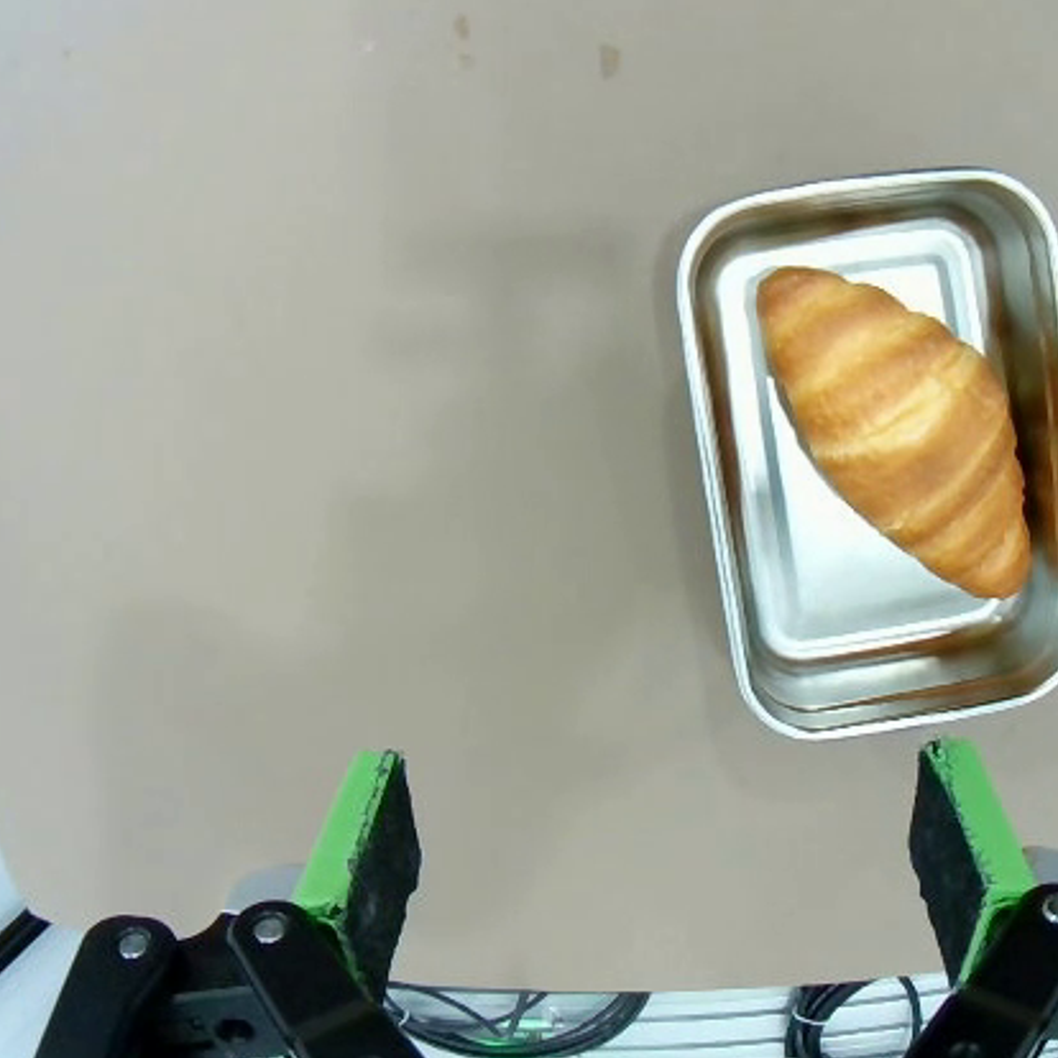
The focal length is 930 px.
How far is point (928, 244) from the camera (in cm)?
32.5
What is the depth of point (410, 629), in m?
0.372
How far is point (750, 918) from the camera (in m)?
0.395
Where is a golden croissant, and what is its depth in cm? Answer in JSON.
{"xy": [898, 410], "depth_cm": 29.2}
